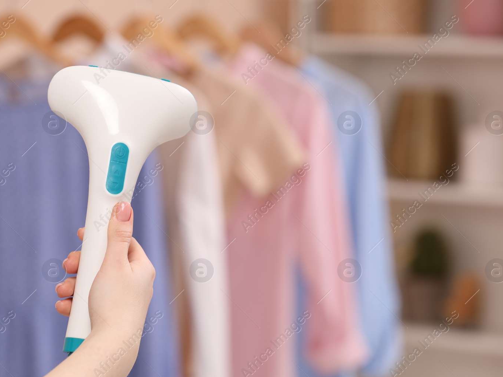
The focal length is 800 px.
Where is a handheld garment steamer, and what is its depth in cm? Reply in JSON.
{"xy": [112, 153], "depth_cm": 77.0}
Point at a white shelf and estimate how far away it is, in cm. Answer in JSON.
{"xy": [412, 44], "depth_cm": 211.0}
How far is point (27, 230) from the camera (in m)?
1.199
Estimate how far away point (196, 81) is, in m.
1.364
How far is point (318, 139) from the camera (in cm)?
150.3
